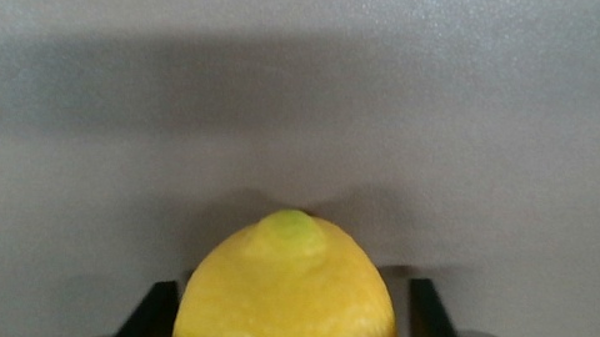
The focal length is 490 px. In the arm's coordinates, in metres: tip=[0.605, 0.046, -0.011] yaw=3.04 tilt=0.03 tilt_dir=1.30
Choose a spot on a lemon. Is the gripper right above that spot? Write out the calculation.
Lemon: at (285, 331)
Spot straight below the gripper: (293, 296)
Gap right in the image ≈ 0.001 m
Gap up in the image ≈ 0.016 m (measured in the arm's xy plane; from this camera angle, the point appears below the landing spot)
Image right, in the arm's axes = (cos(yaw), sin(yaw)) = (cos(3.04), sin(3.04)) = (-0.995, 0.101)
Image up, in the arm's axes = (-sin(yaw), cos(yaw)) = (-0.101, -0.995)
Move = gap right · image right + gap up · image up = 0.001 · (-0.995, 0.101) + 0.016 · (-0.101, -0.995) = (-0.003, -0.016) m
Goal = tip + move = (0.605, 0.046) + (-0.003, -0.016) = (0.602, 0.030) m
Length of the move = √((-0.003)² + (-0.016)²) = 0.016 m
Lined up (within 0.02 m)? 0.016 < 0.02, so yes
